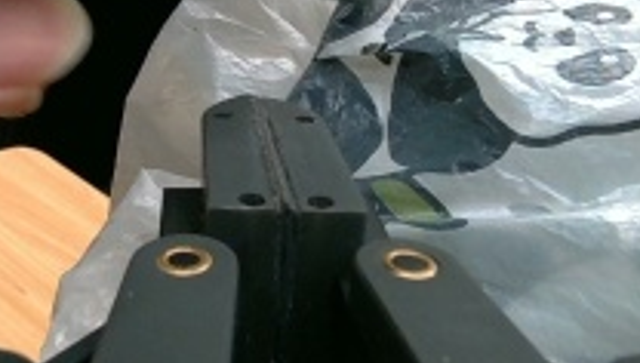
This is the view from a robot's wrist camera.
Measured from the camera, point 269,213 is 10.0 centimeters away.
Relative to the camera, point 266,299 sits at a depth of 10.2 centimeters.
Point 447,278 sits 9.3 centimeters from the camera.
